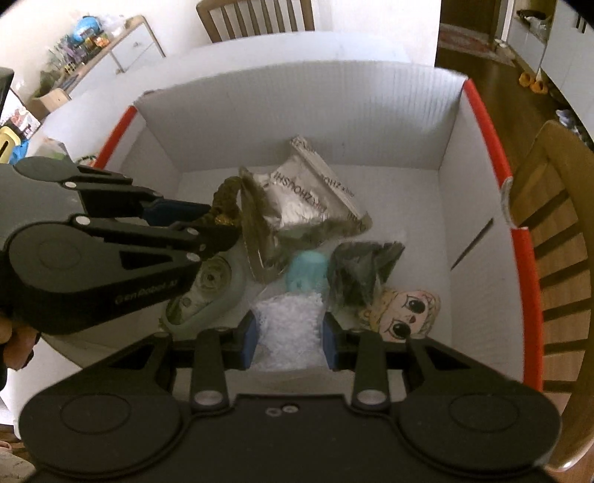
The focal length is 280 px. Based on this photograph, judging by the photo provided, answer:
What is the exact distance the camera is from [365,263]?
18.2 centimetres

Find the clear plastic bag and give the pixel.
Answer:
(288, 327)

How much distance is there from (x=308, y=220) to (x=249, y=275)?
0.216ft

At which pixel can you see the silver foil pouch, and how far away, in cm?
(308, 208), 20.5 cm

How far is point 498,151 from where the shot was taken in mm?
112

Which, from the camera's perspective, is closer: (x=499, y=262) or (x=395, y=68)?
(x=499, y=262)

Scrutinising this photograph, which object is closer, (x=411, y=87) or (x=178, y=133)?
(x=411, y=87)

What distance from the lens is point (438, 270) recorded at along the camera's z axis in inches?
7.90

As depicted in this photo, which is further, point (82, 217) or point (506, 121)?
point (506, 121)

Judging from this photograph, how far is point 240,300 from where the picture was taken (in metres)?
0.220

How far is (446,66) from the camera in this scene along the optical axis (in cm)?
143.2

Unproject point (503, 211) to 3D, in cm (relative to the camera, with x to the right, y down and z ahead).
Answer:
(11.0, -2.2, 11.1)

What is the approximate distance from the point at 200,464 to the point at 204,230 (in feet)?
0.451

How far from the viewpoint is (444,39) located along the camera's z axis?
1.549m

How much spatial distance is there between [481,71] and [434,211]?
2.215 meters

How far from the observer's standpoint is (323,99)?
0.191m

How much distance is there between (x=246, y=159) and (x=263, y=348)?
20.1cm

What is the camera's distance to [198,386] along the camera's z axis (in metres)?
0.060

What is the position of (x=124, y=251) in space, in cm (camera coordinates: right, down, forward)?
(-6.6, -0.1, 9.6)
